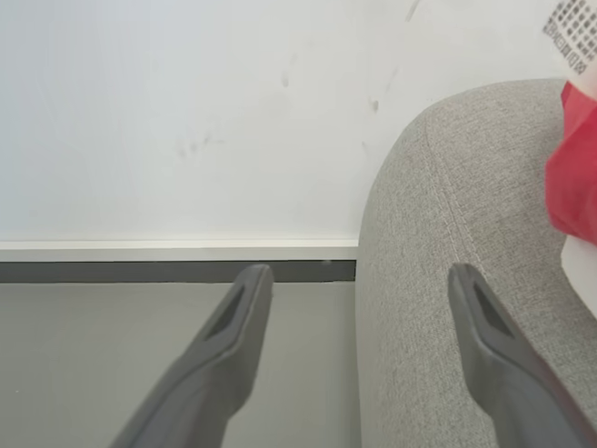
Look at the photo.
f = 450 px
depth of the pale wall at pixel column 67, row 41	470 mm
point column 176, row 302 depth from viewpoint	606 mm
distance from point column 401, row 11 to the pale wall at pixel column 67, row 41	318 mm
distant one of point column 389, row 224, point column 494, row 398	point column 389, row 224
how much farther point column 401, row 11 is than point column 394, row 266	174 mm
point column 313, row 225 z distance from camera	563 mm
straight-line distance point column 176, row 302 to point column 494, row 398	570 mm
